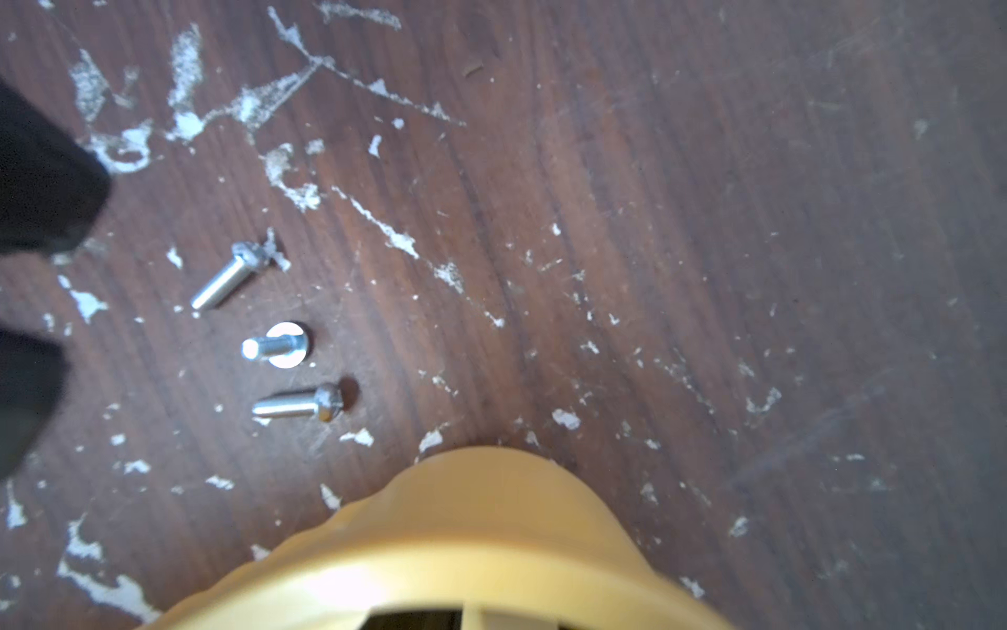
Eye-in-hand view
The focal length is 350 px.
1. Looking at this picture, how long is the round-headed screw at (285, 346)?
around 1.6 cm
